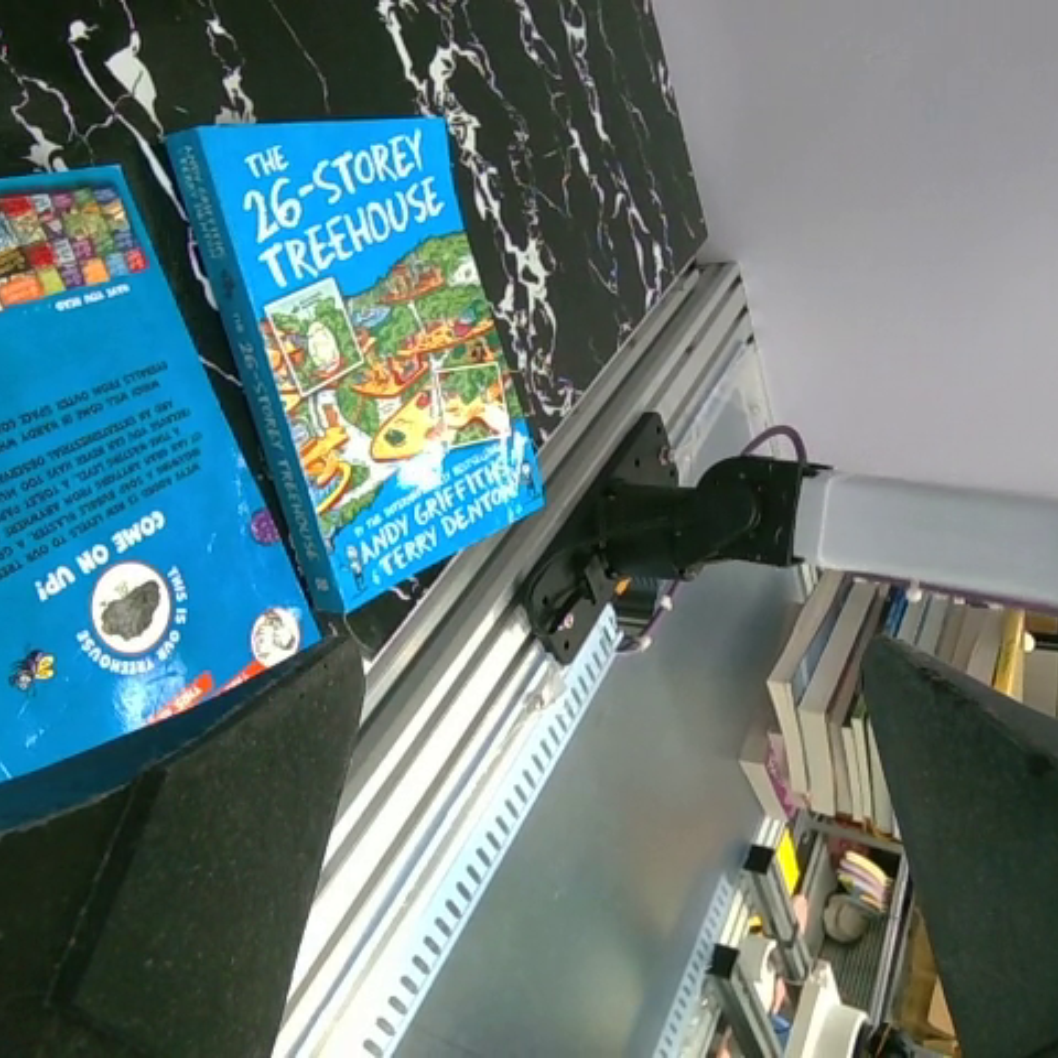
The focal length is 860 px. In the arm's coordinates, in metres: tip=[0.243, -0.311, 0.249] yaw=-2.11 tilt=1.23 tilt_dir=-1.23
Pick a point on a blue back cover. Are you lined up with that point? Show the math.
Blue back cover: at (109, 583)
Where the gripper would land if lowered vertically: (32, 579)
Gap right in the picture ≈ 0.024 m
Gap up in the picture ≈ -0.003 m
Picture right, in the arm's axes = (cos(yaw), sin(yaw)) = (cos(-2.11), sin(-2.11)) = (-0.513, -0.858)
Picture up, in the arm's axes = (-sin(yaw), cos(yaw)) = (0.858, -0.513)
Move = gap right · picture right + gap up · picture up = 0.024 · (-0.513, -0.858) + (-0.003) · (0.858, -0.513) = (-0.015, -0.019) m
New position = tip + move = (0.243, -0.311) + (-0.015, -0.019) = (0.228, -0.330) m
Length of the move = √((-0.015)² + (-0.019)²) = 0.024 m
Lined up (within 0.02 m)? 0.024 ≥ 0.02, so no
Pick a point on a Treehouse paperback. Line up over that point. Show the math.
Treehouse paperback: at (329, 230)
Where the gripper would land if lowered vertically: (32, 579)
Gap right in the picture ≈ 0.126 m
Gap up in the picture ≈ 0.134 m
Picture right, in the arm's axes = (cos(yaw), sin(yaw)) = (cos(-2.11), sin(-2.11)) = (-0.513, -0.858)
Picture up, in the arm's axes = (-sin(yaw), cos(yaw)) = (0.858, -0.513)
Move = gap right · picture right + gap up · picture up = 0.126 · (-0.513, -0.858) + 0.134 · (0.858, -0.513) = (0.050, -0.177) m
New position = tip + move = (0.243, -0.311) + (0.050, -0.177) = (0.293, -0.488) m
Length of the move = √(0.050² + (-0.177)²) = 0.184 m
Lined up to begin with (within 0.02 m)? 0.184 ≥ 0.02, so no
